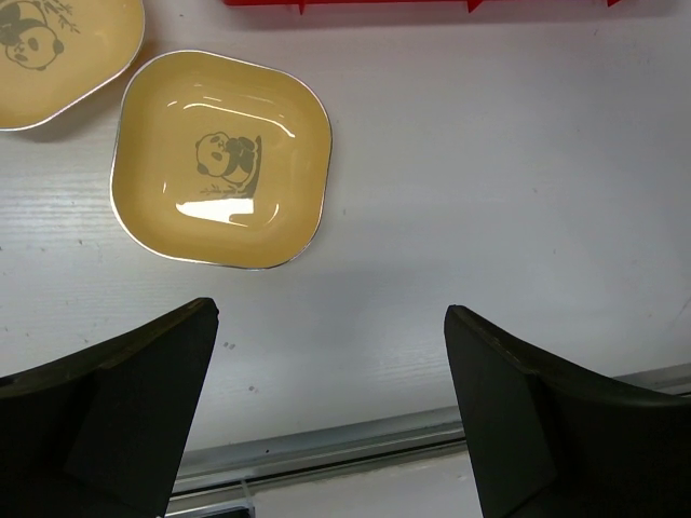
Not the pixel distance, the real one: how far is the spot at pixel <293, 472> from the spot at pixel <601, 285>? A rough figure will do.
344 mm
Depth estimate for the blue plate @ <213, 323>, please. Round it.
I don't see the blue plate anywhere in the frame.
Locate a yellow plate with one point.
<221, 159>
In this photo, does the spot at pixel <202, 83> lie less than 600 mm from the point the shot was taken from?
yes
